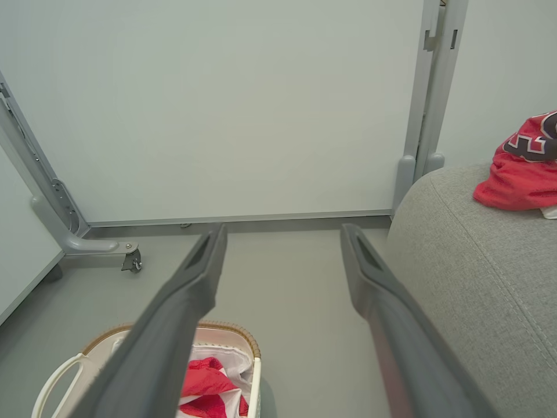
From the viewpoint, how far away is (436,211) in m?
0.385

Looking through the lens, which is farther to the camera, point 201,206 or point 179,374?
point 201,206

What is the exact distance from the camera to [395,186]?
0.751m

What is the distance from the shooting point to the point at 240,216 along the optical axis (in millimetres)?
839

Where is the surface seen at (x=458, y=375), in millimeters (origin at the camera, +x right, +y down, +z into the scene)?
(36, 34, 57)

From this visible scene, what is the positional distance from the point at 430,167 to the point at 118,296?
85.8 cm

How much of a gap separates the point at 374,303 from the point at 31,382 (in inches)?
31.51

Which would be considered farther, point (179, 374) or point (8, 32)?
point (8, 32)

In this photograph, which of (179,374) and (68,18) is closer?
(179,374)

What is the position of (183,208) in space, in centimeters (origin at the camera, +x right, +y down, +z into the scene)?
(-27.9, -0.2, 83.6)

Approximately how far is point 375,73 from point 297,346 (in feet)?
1.944

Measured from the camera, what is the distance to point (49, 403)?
0.521m

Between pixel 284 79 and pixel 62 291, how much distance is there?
0.813m

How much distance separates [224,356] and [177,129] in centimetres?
52.4

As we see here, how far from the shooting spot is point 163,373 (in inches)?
2.35

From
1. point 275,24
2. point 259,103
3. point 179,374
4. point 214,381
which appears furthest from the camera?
point 259,103

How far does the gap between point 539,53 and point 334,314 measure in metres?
0.689

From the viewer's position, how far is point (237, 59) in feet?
1.994

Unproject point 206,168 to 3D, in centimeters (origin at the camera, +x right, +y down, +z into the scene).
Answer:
(-19.2, -10.7, 75.7)

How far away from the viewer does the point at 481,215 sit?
0.331 meters

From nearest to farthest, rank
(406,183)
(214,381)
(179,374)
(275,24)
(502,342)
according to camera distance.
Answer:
(179,374) < (502,342) < (214,381) < (275,24) < (406,183)

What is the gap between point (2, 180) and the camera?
0.617m

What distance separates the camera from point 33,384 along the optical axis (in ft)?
1.826
